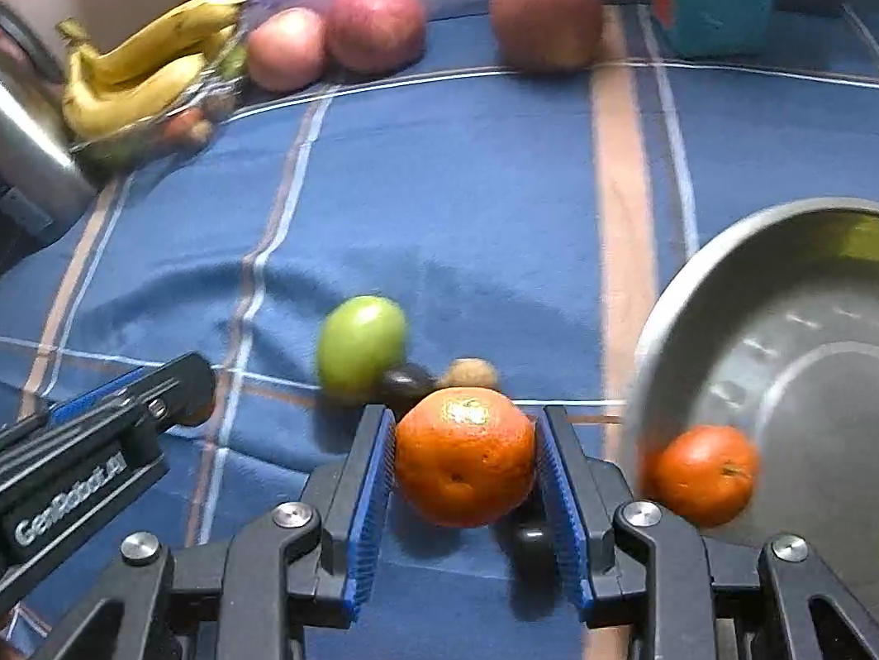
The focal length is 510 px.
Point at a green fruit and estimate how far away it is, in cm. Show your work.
Position in the image: (363, 335)
Opposite edges: (356, 398), (366, 296)
Size in the image = sqrt((366 - 356)^2 + (398 - 296)^2) = 102 px
Physical size: about 4.6 cm
Distance from the camera = focal length * physical size / size in the image = 510 * 4.6 / 102 = 23.0 cm
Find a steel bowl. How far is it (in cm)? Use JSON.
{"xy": [840, 332], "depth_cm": 19.5}
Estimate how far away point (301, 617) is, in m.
0.066
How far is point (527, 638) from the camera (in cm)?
17.1
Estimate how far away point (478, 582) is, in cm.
18.7
